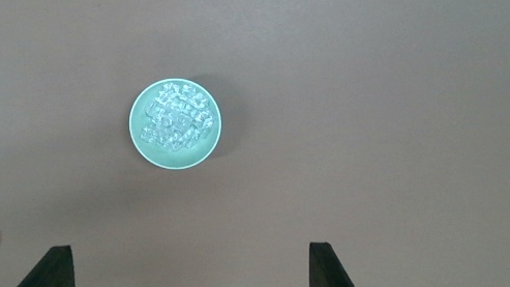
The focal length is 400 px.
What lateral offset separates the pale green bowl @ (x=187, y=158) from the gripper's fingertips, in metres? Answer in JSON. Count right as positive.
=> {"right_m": -0.032}
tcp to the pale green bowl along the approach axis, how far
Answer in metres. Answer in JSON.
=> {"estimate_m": 0.438}
